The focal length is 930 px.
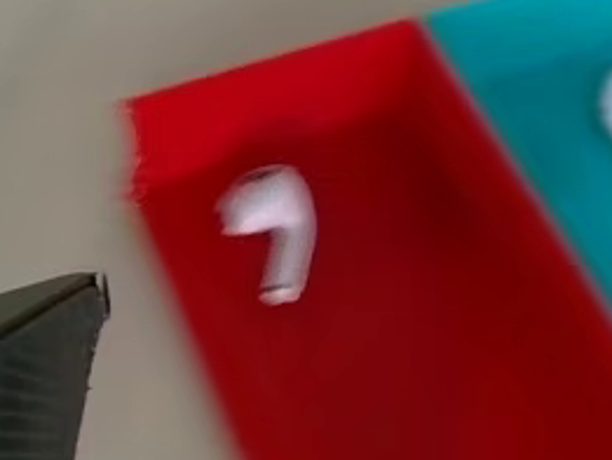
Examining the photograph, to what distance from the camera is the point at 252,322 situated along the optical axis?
8.81 inches

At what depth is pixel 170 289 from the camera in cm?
22.8

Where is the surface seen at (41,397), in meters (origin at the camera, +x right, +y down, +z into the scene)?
(-0.024, 0.015, 0.085)

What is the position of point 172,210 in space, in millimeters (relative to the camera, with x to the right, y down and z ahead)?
(-34, -5, 239)

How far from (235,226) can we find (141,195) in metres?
0.027

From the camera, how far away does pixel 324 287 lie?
0.229 metres

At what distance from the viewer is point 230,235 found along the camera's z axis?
236 millimetres

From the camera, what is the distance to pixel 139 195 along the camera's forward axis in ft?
0.789

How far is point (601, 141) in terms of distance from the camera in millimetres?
261

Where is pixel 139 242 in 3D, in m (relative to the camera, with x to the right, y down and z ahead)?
(-0.041, 0.003, 0.235)

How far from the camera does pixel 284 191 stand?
0.757 feet

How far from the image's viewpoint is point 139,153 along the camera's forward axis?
23.1cm

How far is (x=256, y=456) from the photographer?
20.5cm
